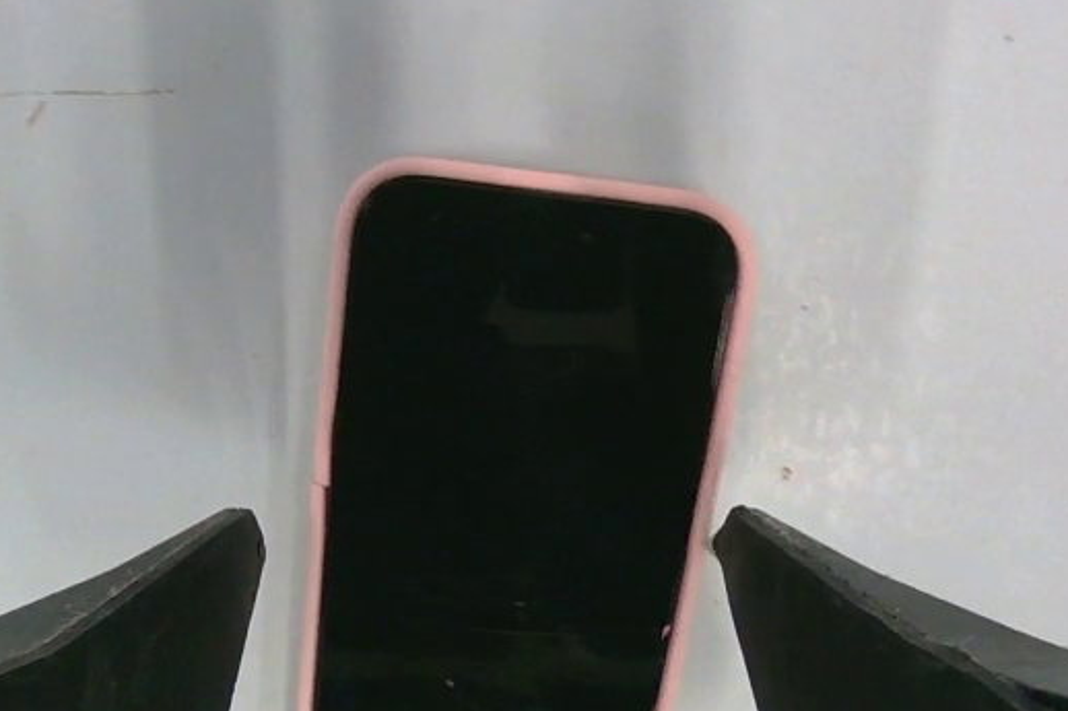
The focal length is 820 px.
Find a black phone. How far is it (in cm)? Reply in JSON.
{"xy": [518, 540], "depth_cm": 16.5}
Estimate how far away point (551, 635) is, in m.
0.168
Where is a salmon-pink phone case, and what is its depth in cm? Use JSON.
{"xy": [328, 621], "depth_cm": 17.2}
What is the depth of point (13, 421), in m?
0.172
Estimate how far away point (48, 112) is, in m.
0.159
